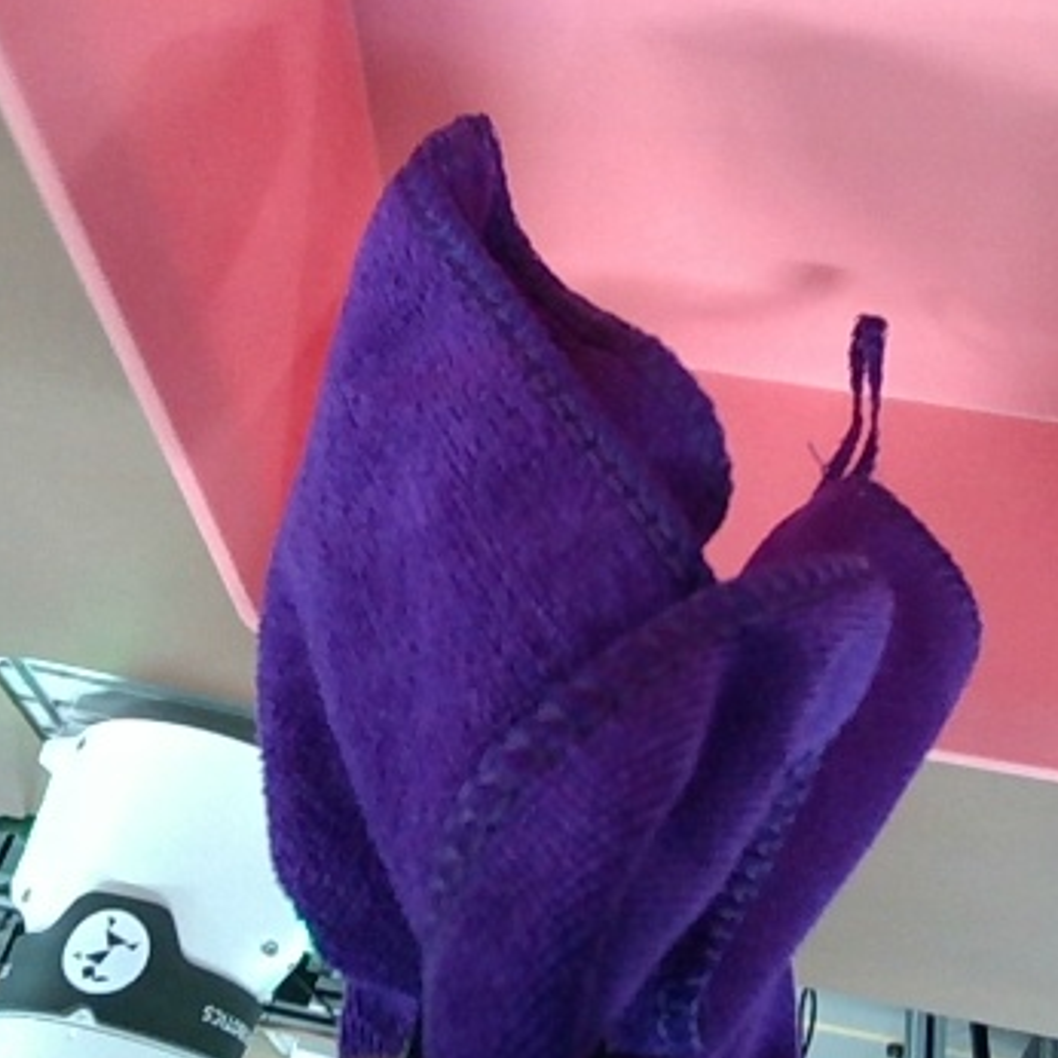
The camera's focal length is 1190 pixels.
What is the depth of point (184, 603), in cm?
49.6
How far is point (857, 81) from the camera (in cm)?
24.4
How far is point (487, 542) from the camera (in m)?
0.132
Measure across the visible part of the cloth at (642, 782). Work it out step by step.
Real size ≈ 8.1 cm
Edges: (262, 628), (848, 866)
Size in the image = √((848 − 262)² + (866 − 628)²) = 632 px
